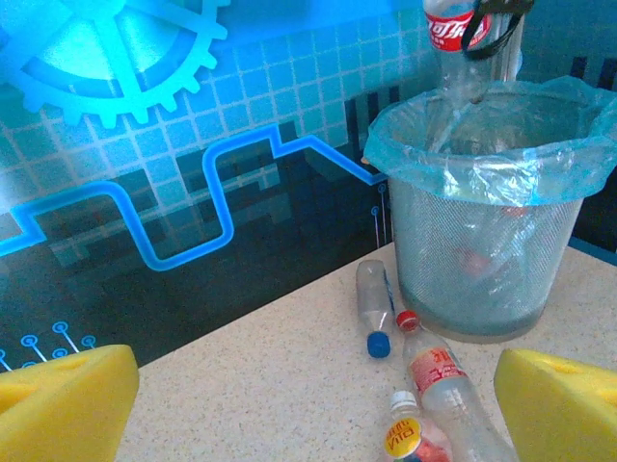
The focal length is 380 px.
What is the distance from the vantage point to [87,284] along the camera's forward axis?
1.594 feet

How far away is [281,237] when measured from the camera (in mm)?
612

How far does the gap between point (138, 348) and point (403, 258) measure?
0.416 m

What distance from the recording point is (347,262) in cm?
70.9

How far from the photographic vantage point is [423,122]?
541 mm

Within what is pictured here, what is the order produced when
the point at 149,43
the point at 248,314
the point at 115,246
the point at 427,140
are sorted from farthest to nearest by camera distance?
the point at 248,314, the point at 427,140, the point at 115,246, the point at 149,43

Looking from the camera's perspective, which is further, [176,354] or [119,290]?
[176,354]

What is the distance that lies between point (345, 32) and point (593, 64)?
38.2 centimetres

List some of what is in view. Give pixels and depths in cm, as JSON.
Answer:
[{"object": "bin", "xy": [453, 260], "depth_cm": 45.6}]

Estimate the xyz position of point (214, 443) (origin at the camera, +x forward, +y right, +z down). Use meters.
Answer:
(0.456, -0.115, 0.261)

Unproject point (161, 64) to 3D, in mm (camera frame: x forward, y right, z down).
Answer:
(429, -169, -191)

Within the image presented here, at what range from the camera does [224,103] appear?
481 millimetres

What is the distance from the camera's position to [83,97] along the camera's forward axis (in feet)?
1.327

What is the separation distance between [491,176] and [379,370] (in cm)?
29.7

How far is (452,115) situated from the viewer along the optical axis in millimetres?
555

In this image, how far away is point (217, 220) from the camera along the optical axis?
0.543 metres

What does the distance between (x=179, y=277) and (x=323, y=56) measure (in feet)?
1.239

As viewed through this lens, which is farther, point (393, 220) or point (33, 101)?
point (393, 220)
